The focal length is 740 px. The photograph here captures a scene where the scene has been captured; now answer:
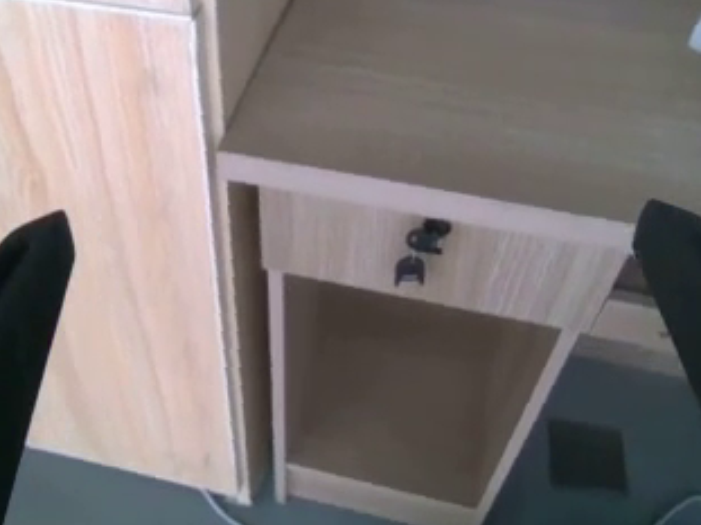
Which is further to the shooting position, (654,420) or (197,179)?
(654,420)

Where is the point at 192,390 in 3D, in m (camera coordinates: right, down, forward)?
(-0.184, 0.150, 0.835)

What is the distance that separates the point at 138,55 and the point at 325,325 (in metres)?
0.702

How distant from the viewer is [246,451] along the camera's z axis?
0.944 meters

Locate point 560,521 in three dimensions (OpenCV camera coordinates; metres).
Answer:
(0.308, 0.387, 1.120)

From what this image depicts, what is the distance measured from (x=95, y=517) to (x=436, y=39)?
2.786 feet

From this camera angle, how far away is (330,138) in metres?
0.580

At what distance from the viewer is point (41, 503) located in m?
1.081

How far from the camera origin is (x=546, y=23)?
70.4cm

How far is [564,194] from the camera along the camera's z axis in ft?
1.826

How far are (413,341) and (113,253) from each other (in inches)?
23.23

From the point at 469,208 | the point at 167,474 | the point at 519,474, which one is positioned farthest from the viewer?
the point at 519,474

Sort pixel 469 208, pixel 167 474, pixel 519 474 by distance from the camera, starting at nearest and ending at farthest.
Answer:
1. pixel 469 208
2. pixel 167 474
3. pixel 519 474

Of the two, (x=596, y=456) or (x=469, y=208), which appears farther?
(x=596, y=456)

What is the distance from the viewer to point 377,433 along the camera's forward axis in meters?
1.058

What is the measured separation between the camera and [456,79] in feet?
2.101

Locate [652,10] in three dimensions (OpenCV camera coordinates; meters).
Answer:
(0.287, -0.242, 0.731)

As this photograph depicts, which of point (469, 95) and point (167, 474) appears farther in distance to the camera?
point (167, 474)

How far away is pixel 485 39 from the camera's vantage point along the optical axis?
68.3 centimetres

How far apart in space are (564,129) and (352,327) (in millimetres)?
615

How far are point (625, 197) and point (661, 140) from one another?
0.079 m

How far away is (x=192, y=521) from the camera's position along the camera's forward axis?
1.081 m

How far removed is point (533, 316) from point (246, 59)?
328 mm
